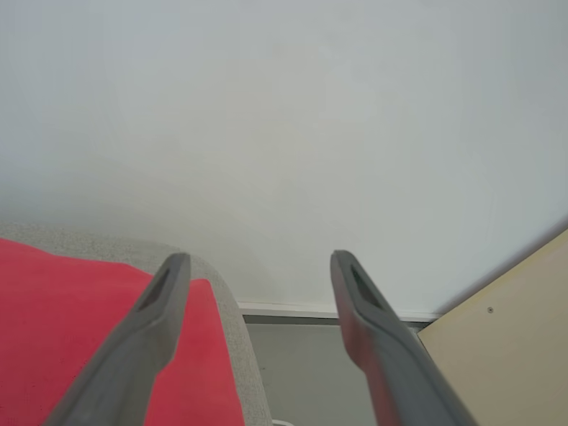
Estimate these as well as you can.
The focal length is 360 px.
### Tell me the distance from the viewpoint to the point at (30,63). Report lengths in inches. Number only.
11.9

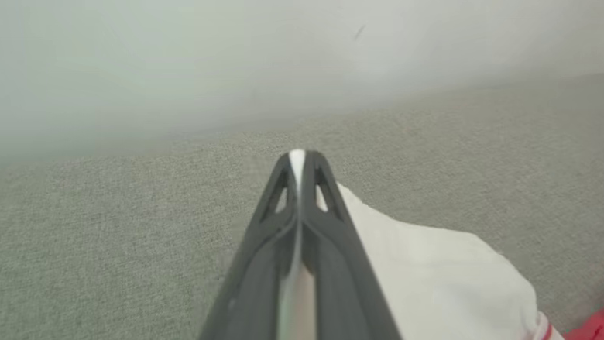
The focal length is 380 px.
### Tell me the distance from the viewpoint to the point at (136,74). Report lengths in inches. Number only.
14.1

